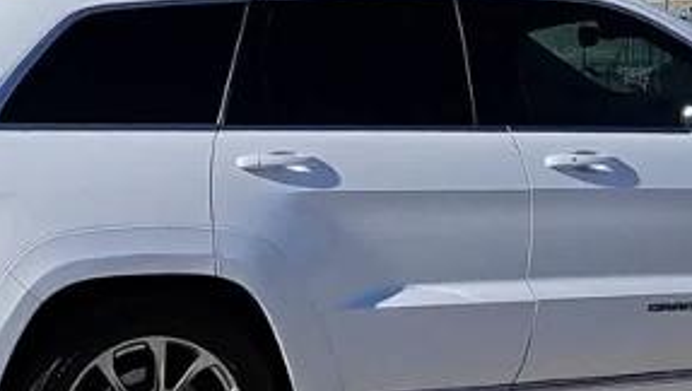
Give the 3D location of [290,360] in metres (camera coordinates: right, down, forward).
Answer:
(-0.18, 0.53, 4.14)

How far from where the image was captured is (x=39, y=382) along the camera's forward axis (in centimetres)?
401

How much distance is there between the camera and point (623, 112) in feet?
14.9

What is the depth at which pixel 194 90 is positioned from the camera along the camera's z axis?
164 inches

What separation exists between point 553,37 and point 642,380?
1.27m

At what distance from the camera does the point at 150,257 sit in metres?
3.99

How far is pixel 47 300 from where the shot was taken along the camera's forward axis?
3.97 m

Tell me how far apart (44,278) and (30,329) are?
185 millimetres

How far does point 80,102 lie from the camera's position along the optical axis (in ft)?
13.4

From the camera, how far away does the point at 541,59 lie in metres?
4.52

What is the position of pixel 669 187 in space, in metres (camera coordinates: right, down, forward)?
(1.13, -0.03, 4.41)

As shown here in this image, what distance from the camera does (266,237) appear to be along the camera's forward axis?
4.06m

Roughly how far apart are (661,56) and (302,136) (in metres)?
1.41

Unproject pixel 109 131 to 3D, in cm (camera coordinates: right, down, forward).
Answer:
(-73, -20, 407)

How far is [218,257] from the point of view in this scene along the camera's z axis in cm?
402

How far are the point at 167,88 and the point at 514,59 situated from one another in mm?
1202
